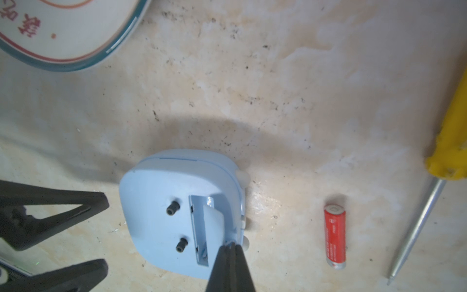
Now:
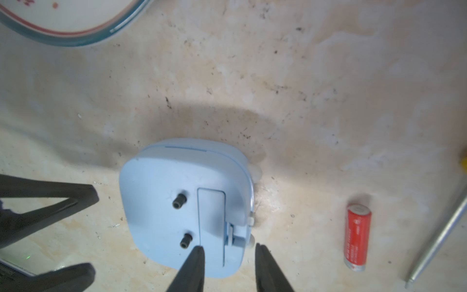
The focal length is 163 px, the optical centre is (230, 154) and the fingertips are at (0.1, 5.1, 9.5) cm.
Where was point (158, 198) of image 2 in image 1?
[154, 205]
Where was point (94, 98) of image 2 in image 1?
[90, 114]
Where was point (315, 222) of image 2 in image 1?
[297, 222]
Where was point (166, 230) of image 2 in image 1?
[162, 235]
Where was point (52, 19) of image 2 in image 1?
[52, 48]
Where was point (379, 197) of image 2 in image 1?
[354, 197]
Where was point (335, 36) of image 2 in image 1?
[297, 51]
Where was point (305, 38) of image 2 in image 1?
[271, 54]
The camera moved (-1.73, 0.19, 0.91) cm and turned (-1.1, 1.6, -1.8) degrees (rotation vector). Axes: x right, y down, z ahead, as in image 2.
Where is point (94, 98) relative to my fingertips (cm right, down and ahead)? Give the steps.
Match in image 1: (90, 114)
Lens distortion: small
Without the rotation = (90, 114) rotated by (1.1, -1.6, 1.8) degrees = (83, 105)
Parallax in x = 83 - 94 = -11 px
Pixels from centre = 83 - 230 = -147 px
Depth = (focal length · move right - pixels from centre · move ahead) / parallax = (163 · (-1.73) - (-147) · 0.91) / (-11) = (-281.99 - (-133.77)) / (-11) = -148.22 / (-11) = 13.5 cm
Right of the camera ≈ -11.3 cm
Down from the camera ≈ -4.3 cm
Offset = (right, down, depth) - fingertips = (-11.3, -4.3, 13.5) - (0.1, 5.1, 9.5) = (-11.4, -9.4, 4.0) cm
Would the fingertips close on that exact spot? no
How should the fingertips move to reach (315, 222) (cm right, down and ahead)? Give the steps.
Match in image 1: (297, 222)
Lens distortion: small
Without the rotation = (297, 222) rotated by (1.1, -1.6, 1.8) degrees = (289, 220)
Parallax in x = 289 - 315 = -26 px
Pixels from centre = 289 - 230 = 59 px
Depth = (focal length · move right - pixels from centre · move ahead) / parallax = (163 · (-1.73) - 59 · 0.91) / (-26) = (-281.99 - 53.69) / (-26) = -335.68 / (-26) = 12.9 cm
Right of the camera ≈ 6.7 cm
Down from the camera ≈ 5.0 cm
Offset = (right, down, depth) - fingertips = (6.7, 5.0, 12.9) - (0.1, 5.1, 9.5) = (6.6, -0.1, 3.4) cm
Would the fingertips close on that exact spot? no
